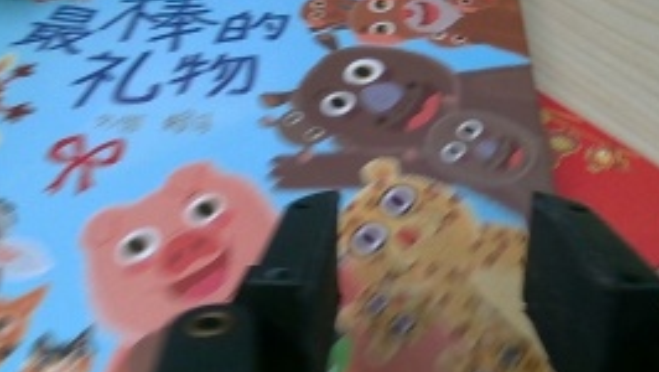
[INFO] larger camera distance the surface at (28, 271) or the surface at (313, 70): The surface at (313, 70).
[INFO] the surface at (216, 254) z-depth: 15.8 cm.
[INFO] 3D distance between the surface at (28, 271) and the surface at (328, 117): 10.3 cm.
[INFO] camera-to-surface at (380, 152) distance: 17.2 cm.
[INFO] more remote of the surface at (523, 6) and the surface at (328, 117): The surface at (523, 6).
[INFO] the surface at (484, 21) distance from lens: 20.3 cm.
